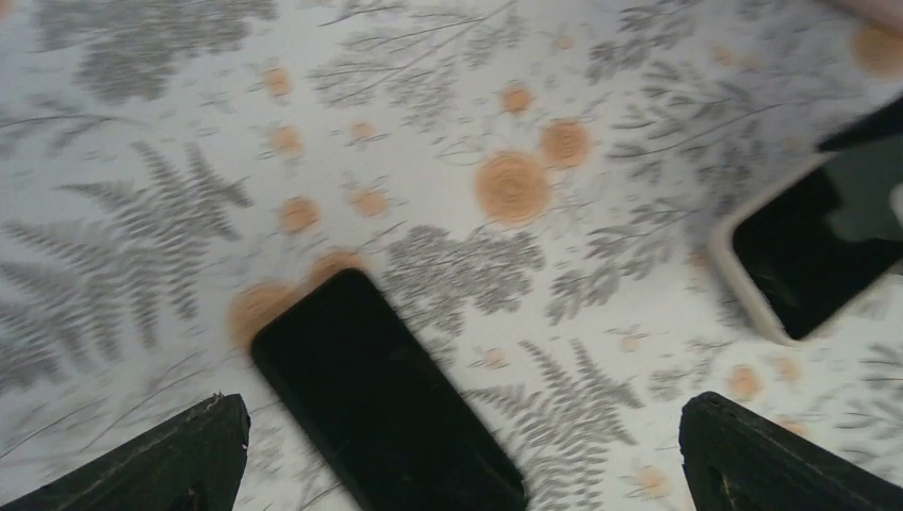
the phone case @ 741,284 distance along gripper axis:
14.5 centimeters
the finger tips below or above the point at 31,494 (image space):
Above
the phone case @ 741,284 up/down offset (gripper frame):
Down by 4.6 centimeters
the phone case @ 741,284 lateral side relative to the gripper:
Right
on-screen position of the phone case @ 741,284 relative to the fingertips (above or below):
Above
